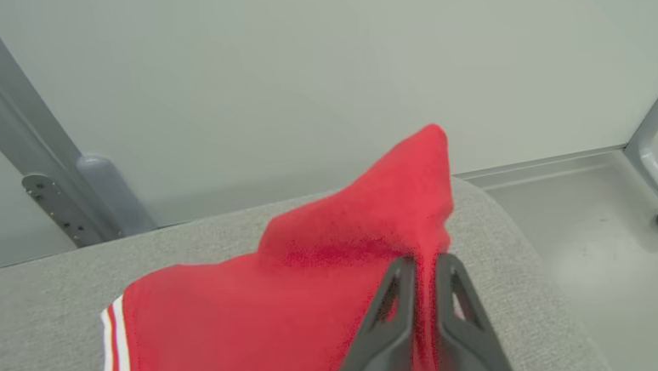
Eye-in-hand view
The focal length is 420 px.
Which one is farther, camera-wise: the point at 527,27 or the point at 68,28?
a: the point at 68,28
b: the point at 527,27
b
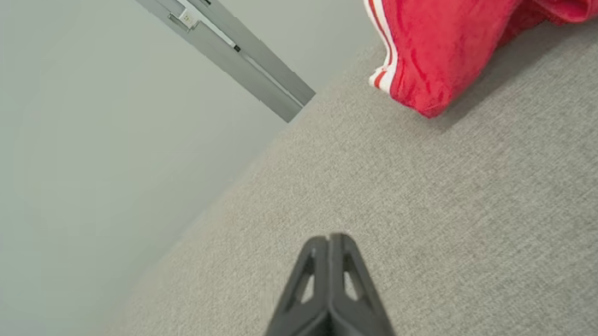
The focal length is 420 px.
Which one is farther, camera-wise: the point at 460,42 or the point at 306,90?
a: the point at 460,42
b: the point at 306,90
b
